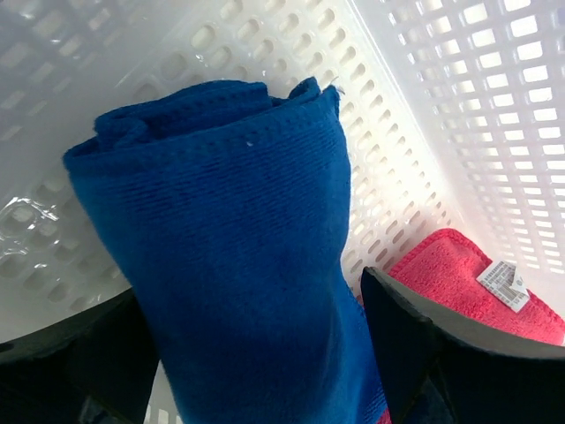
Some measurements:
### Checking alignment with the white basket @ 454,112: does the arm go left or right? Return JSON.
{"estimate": "right"}

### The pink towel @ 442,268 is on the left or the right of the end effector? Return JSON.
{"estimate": "right"}

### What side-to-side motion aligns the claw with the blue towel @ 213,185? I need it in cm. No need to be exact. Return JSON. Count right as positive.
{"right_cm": -1}

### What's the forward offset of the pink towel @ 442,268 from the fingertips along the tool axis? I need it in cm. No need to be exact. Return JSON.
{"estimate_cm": 2}

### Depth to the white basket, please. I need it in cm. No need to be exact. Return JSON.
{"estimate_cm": 17}

